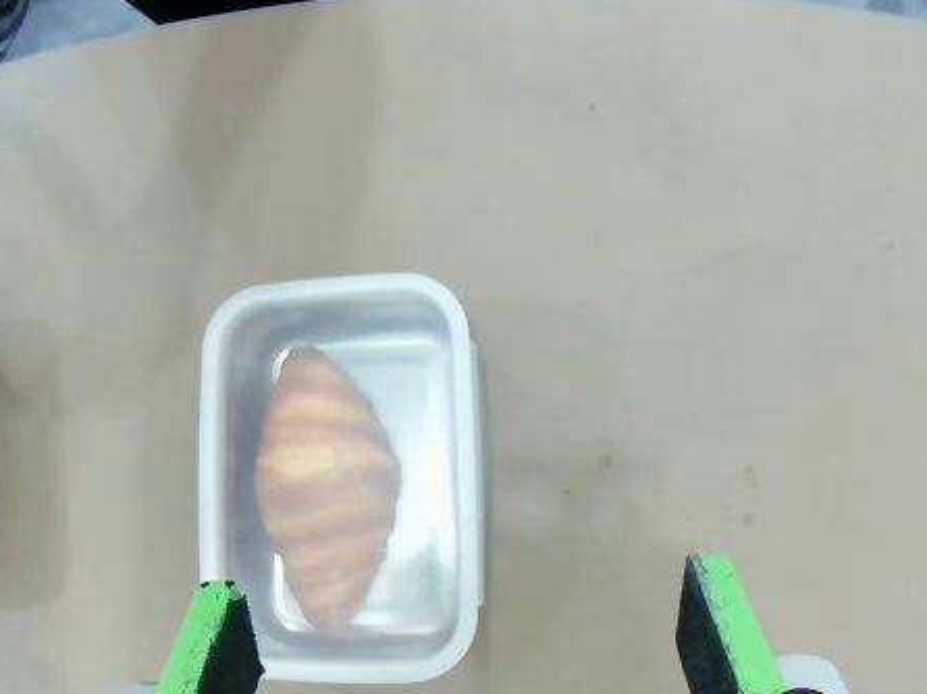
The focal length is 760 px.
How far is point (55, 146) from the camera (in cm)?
46.2
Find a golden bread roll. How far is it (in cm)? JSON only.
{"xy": [325, 468], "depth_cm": 35.8}
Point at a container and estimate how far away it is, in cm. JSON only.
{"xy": [395, 333], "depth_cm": 40.2}
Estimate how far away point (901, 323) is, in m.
0.378
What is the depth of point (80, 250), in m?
0.446
